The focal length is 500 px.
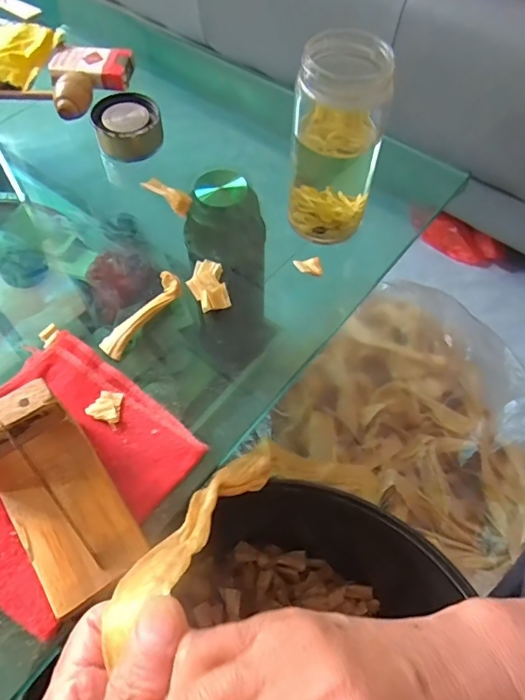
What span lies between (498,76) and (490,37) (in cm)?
5.0

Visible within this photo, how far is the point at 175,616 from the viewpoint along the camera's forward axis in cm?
18.9

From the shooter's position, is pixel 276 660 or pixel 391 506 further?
pixel 391 506

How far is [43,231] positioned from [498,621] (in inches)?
28.69

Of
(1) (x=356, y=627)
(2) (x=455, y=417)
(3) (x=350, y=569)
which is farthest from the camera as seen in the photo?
(2) (x=455, y=417)

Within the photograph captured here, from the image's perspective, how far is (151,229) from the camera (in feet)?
2.484

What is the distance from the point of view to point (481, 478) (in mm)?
712

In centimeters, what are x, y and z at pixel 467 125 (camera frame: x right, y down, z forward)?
(31.5, -34.4, 76.1)

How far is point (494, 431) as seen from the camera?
75.1 cm

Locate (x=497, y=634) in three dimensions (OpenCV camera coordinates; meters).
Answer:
(0.094, 0.114, 0.198)

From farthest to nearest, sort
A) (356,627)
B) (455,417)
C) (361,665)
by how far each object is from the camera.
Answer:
(455,417) > (356,627) > (361,665)

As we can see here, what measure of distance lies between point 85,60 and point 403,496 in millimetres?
659

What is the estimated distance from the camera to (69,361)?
1.228 ft

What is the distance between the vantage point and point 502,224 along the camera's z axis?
866 mm

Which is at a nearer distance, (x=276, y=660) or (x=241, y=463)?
(x=276, y=660)

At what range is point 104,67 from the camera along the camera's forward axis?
55.5cm

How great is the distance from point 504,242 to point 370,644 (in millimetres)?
881

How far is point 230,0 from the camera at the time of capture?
2.895ft

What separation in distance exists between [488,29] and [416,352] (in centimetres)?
44.9

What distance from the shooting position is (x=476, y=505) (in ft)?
2.328

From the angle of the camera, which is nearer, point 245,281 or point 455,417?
point 245,281

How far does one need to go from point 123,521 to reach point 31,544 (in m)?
0.054

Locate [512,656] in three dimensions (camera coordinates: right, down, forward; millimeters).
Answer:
(96, 118, 191)
